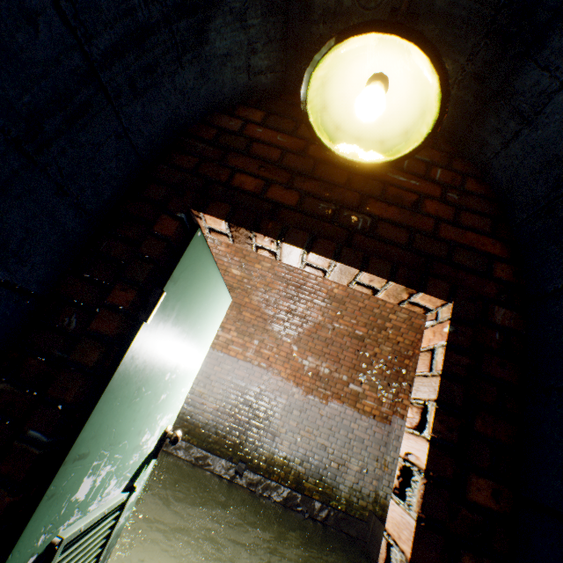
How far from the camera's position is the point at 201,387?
542cm

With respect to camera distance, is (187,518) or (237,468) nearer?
(187,518)

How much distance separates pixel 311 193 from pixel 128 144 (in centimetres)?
76

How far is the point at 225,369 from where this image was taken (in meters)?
5.54

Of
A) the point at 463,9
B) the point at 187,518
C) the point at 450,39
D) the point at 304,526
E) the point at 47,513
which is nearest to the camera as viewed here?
the point at 47,513

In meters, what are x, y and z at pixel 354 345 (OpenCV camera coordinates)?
(1.45, 1.28, 5.64)

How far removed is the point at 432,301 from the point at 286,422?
4923 mm

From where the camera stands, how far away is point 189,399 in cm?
534

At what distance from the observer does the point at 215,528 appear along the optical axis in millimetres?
3832

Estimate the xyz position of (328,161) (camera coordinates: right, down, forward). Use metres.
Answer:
(0.22, -0.56, 1.30)

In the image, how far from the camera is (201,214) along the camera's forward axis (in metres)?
1.15

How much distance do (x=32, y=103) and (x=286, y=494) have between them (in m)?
5.79

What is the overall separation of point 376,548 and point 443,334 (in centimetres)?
499

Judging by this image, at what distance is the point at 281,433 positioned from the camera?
520cm

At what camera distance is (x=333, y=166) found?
1293 millimetres

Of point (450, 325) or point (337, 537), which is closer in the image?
point (450, 325)

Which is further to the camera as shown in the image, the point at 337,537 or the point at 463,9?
the point at 337,537

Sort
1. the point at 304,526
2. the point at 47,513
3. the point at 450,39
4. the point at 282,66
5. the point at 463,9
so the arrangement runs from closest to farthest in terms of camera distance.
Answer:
the point at 47,513 < the point at 463,9 < the point at 450,39 < the point at 282,66 < the point at 304,526

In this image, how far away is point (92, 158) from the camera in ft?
3.27

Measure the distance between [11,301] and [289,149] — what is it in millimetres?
1210

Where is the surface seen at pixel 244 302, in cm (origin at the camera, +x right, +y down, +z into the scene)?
(-76, 43, 586)

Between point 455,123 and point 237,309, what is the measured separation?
504 cm

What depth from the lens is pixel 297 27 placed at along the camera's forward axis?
118cm
